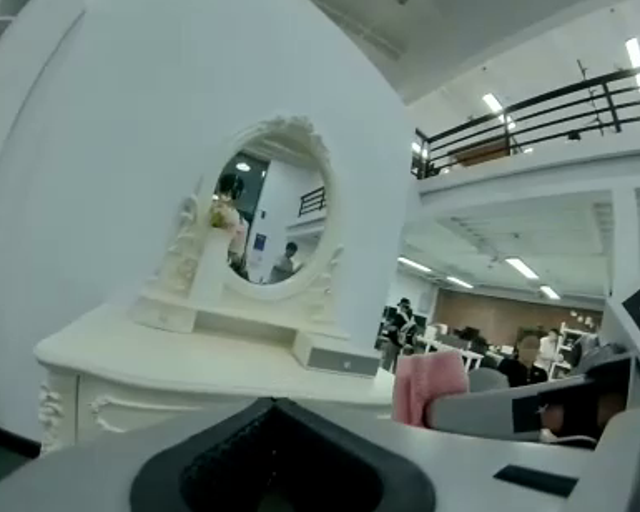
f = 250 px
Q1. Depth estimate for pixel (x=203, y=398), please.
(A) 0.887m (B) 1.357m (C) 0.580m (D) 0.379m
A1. D

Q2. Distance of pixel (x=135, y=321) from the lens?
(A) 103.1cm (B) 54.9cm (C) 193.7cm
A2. B

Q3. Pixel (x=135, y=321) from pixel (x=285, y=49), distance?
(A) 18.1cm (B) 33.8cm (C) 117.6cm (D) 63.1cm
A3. C

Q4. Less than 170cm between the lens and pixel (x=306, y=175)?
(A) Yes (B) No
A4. A

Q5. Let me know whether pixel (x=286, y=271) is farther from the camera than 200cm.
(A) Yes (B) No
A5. B

